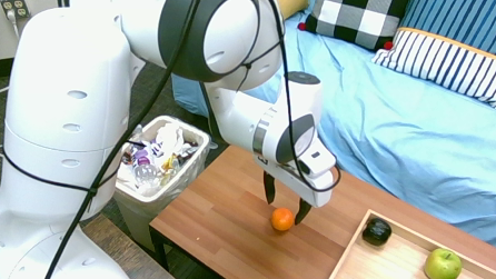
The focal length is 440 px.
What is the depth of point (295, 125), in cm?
74.2
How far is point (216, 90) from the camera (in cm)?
70.1
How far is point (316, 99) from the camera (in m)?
0.79
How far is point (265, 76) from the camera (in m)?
0.57
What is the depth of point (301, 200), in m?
0.92
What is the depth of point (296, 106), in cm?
76.1
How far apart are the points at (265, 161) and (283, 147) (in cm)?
22.7
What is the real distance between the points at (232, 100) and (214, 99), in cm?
6.0
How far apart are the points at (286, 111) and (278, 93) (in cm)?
7.1
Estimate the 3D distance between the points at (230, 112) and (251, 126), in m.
0.05
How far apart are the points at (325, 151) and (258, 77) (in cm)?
34.6
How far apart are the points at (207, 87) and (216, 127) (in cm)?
12.0
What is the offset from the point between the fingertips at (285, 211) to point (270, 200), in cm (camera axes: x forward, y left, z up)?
1.6, 3.1, 2.4
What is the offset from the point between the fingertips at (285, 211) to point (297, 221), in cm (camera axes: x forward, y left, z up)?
-4.3, -2.0, -1.6
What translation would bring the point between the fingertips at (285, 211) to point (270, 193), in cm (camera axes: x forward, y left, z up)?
0.1, 3.3, 4.1
